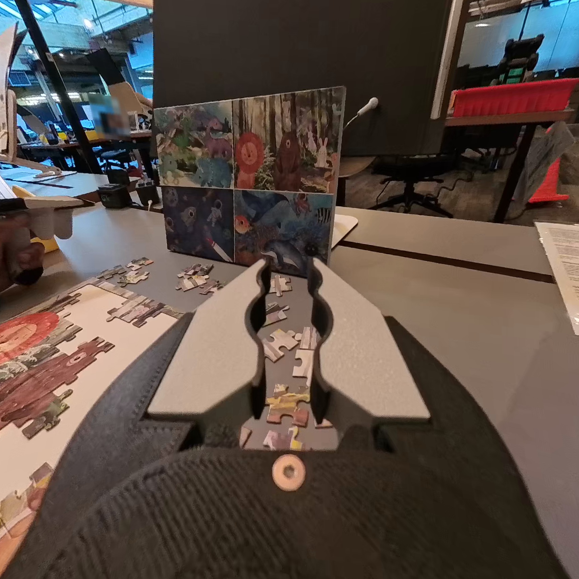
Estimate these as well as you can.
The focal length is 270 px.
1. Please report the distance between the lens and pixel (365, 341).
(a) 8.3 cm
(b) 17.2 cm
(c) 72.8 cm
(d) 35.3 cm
a
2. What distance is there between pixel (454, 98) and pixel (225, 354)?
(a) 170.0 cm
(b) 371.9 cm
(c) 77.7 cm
a
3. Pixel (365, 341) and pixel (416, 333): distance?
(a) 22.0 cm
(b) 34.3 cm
a
